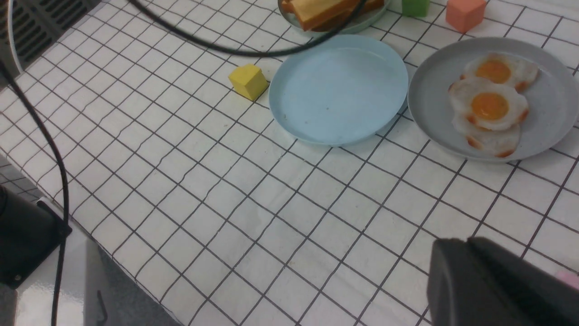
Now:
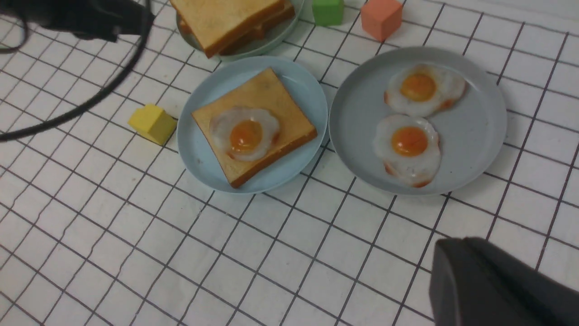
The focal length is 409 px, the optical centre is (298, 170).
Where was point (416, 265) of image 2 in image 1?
[479, 221]
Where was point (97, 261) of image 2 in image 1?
[187, 186]
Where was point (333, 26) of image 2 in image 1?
[419, 17]
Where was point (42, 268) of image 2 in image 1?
[138, 187]
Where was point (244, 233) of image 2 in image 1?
[318, 178]
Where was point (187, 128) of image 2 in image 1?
[278, 89]
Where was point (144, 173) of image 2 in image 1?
[236, 121]
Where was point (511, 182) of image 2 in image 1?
[578, 160]
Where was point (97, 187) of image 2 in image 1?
[194, 129]
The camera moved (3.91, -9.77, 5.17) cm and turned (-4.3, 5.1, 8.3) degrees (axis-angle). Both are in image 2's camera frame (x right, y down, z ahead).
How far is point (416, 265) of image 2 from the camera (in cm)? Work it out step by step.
Same point in image 1: (479, 221)
Lens distortion: small
Corrected for the turn = (479, 221) rotated by (4.3, -5.1, -8.3) degrees = (439, 166)
Parallax in y = 166 - 265 = -99 px
Pixels from centre = 166 - 170 = -4 px
Depth = (focal length × move down - pixels from centre × move ahead) / parallax = (409 × (-9.77) - (-4) × 5.17) / (-99) = (-3995.93 - (-20.68)) / (-99) = -3975.25 / (-99) = 40.2 cm
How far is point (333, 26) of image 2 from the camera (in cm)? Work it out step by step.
Same point in image 1: (419, 17)
Lens distortion: small
Corrected for the turn = (419, 17) rotated by (4.3, -5.1, -8.3) degrees = (358, -29)
Parallax in y = -29 - 26 = -55 px
Pixels from centre = -29 - 170 = -199 px
Depth = (focal length × move down - pixels from centre × move ahead) / parallax = (409 × (-9.77) - (-199) × 5.17) / (-55) = (-3995.93 - (-1028.83)) / (-55) = -2967.1 / (-55) = 53.9 cm
